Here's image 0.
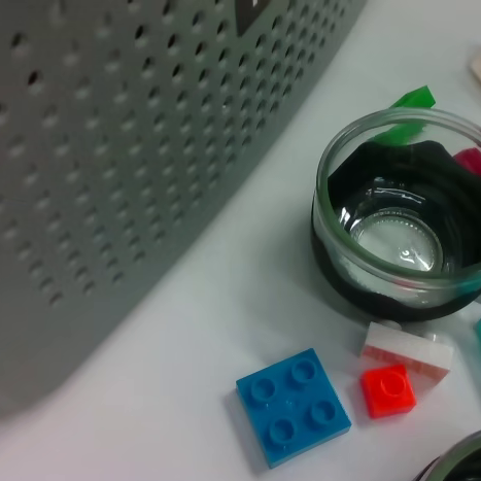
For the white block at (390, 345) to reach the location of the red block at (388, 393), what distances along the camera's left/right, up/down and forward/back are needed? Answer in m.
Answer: Left: 0.002 metres; down: 0.017 metres; back: 0.004 metres
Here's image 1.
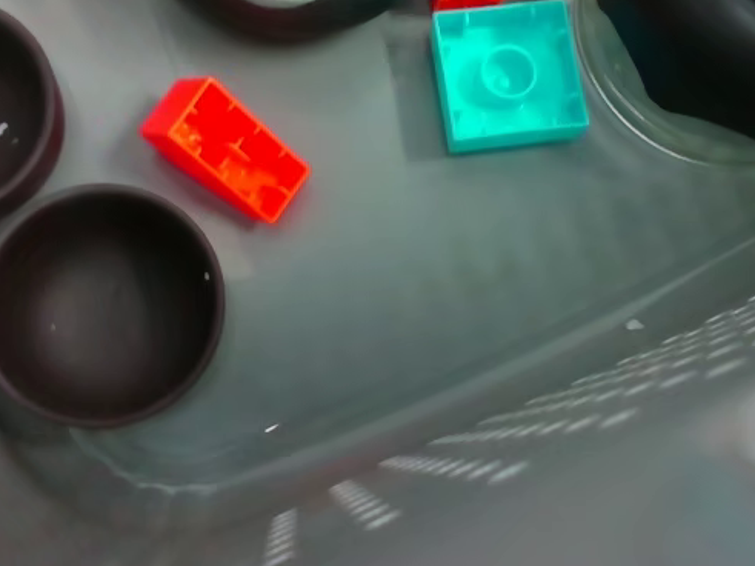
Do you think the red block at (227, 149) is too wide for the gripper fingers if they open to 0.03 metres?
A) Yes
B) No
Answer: B
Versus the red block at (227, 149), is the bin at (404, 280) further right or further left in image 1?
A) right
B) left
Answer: A
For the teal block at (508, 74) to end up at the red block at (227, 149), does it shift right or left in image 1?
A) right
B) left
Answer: B
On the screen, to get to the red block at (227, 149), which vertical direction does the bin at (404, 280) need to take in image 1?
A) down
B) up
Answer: B
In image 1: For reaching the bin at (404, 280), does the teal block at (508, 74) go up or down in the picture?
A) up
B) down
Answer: B
